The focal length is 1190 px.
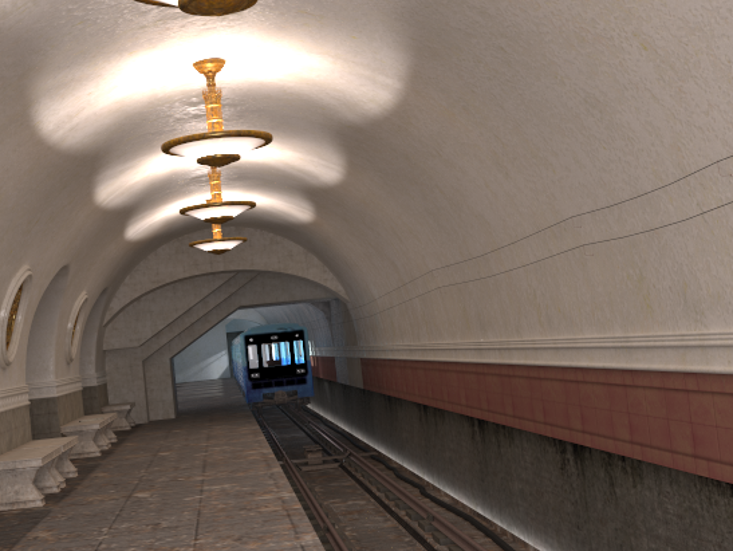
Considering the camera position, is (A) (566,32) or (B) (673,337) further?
(B) (673,337)

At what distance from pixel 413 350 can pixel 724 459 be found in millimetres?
11243

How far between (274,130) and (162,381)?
46.2 ft

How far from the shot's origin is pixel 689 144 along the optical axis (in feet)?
23.0

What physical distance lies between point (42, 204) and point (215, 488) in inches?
140

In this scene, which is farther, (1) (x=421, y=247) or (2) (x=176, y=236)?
(2) (x=176, y=236)

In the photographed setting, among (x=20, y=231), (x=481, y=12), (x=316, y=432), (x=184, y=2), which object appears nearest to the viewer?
(x=184, y=2)

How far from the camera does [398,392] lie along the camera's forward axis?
20832 mm

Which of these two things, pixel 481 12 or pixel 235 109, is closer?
pixel 481 12

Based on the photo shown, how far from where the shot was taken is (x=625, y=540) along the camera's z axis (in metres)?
9.93

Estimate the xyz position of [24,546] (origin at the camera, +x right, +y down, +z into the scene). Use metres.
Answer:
(-2.76, 2.19, 9.42)

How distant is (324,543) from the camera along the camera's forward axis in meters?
14.4

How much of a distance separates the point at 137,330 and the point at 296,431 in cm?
1061

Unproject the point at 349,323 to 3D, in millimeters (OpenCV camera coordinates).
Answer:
(-414, 1110, 27458)

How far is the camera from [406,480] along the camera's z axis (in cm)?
1944

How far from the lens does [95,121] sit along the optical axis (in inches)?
444

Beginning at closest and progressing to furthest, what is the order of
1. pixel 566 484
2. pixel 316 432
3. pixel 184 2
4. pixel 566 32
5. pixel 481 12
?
pixel 184 2 → pixel 566 32 → pixel 481 12 → pixel 566 484 → pixel 316 432

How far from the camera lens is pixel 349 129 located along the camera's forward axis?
12809 mm

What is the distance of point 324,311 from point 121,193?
16.1m

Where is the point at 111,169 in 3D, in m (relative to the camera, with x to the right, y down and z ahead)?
(-3.03, -1.26, 13.93)

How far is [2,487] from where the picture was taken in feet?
39.6

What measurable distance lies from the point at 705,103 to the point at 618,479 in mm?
4243

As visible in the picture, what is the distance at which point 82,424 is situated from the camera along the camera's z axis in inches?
711
